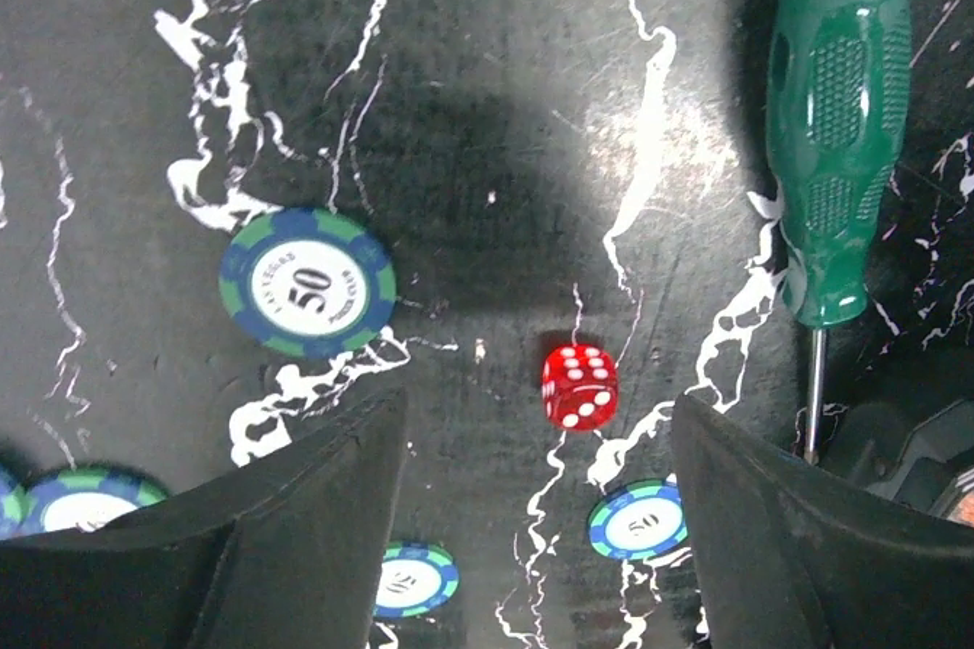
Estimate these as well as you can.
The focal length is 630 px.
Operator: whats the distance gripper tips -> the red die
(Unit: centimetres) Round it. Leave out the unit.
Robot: 2
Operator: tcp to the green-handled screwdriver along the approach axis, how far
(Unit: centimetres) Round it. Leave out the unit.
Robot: 3
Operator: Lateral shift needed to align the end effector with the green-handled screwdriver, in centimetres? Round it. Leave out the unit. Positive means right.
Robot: 6
